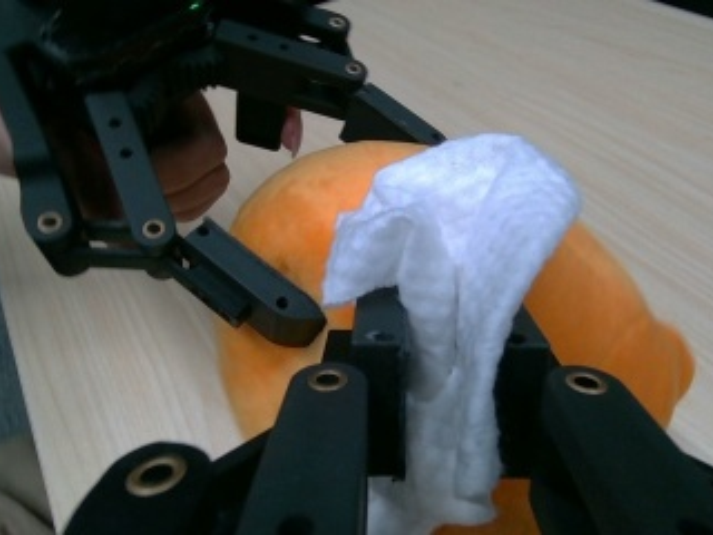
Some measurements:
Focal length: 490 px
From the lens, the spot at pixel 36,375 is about 0.236 meters away.
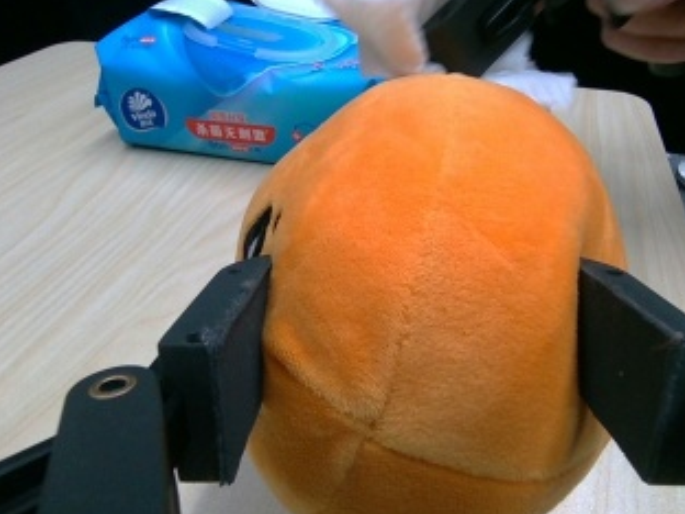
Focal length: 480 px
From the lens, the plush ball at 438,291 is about 0.071 meters away.
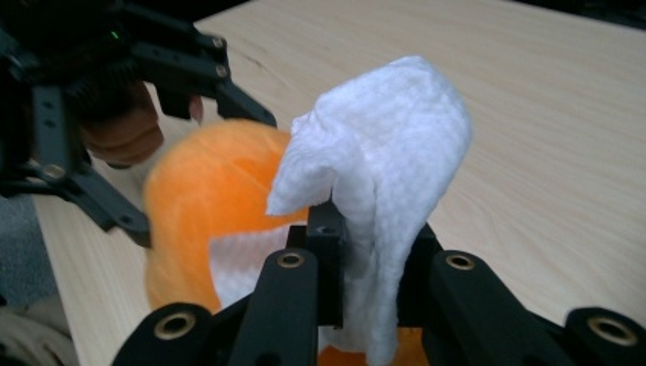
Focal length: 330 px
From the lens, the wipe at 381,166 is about 0.082 meters away.
